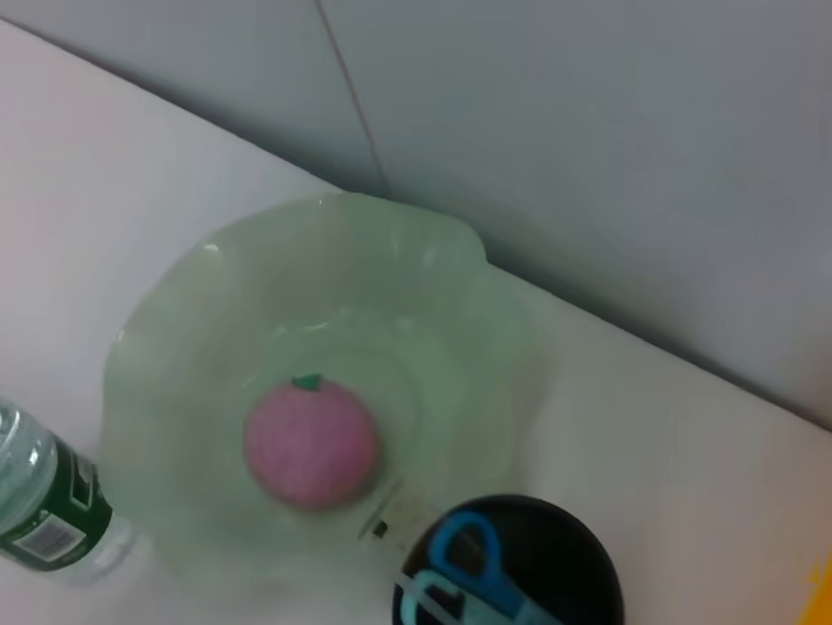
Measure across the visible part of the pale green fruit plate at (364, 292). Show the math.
Real span ≈ 21.3 cm
Edges: (102, 474), (510, 294)
Apparent span = √((510 - 102)² + (474 - 294)²) = 446 px
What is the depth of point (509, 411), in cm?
44.2
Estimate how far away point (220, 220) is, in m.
0.572
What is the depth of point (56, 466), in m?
0.413
